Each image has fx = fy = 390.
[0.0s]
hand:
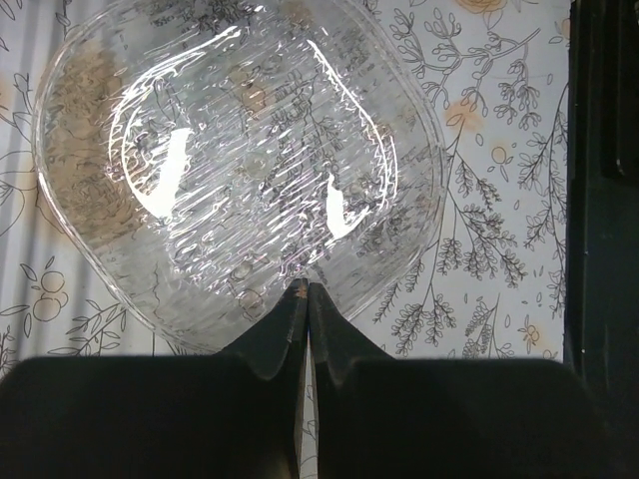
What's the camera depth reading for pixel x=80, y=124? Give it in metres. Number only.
0.154
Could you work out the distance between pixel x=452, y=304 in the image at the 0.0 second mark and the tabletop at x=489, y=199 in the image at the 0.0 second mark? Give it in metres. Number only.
0.058
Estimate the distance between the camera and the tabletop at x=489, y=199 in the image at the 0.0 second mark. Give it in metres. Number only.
0.201
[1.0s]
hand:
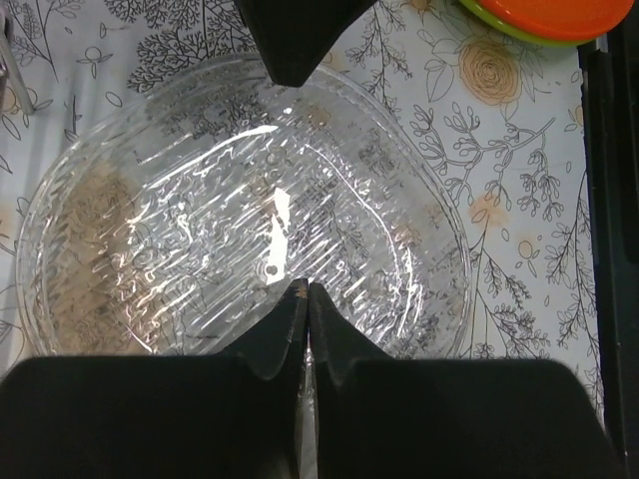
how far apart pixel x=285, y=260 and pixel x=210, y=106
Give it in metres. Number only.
0.071
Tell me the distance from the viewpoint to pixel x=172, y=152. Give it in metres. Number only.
0.155
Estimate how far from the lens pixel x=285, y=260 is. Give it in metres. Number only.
0.161
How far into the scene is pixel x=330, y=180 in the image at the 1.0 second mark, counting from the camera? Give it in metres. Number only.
0.172
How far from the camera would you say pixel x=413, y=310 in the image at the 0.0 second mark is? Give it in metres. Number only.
0.186
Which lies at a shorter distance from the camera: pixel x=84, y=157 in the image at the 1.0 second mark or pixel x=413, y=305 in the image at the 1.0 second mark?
pixel x=84, y=157 in the image at the 1.0 second mark
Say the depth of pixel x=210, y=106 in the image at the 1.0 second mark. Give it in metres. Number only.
0.162
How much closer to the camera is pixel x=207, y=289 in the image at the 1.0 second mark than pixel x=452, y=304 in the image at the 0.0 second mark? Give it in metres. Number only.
0.041
